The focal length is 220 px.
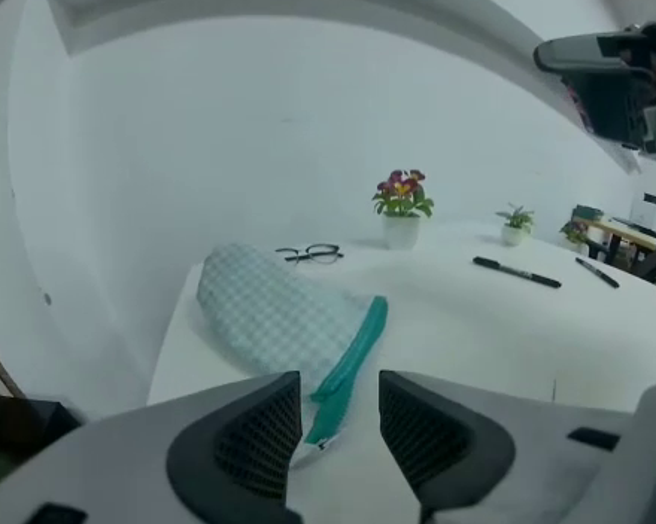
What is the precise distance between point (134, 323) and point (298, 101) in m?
0.764

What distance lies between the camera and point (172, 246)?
52.0 centimetres

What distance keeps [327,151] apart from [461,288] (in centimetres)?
46.0

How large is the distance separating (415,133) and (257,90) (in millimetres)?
456

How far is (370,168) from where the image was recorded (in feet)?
1.962

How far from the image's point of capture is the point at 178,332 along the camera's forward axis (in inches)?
9.34

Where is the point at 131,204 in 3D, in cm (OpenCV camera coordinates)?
(-48.9, -14.1, 45.6)

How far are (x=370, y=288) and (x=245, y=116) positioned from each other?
490 millimetres

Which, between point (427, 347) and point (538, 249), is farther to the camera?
point (538, 249)

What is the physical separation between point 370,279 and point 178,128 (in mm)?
549

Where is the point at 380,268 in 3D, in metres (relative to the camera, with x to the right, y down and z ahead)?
(0.087, 0.011, 0.364)

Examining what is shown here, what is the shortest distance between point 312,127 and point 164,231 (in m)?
0.457

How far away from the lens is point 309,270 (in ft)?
1.206

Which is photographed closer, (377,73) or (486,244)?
(486,244)

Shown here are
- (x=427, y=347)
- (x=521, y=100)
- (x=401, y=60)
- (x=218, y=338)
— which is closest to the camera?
(x=427, y=347)

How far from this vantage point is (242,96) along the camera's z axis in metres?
0.450

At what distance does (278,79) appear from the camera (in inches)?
17.98

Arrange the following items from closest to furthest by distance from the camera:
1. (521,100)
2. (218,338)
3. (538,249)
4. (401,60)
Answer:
(218,338) → (538,249) → (401,60) → (521,100)

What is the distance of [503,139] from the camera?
692mm

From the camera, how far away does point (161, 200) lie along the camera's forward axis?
0.477m

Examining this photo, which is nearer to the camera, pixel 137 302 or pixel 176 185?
pixel 176 185

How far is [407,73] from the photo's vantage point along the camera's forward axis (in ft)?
1.720

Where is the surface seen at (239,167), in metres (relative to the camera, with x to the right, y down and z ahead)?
(-0.217, -0.230, 0.508)
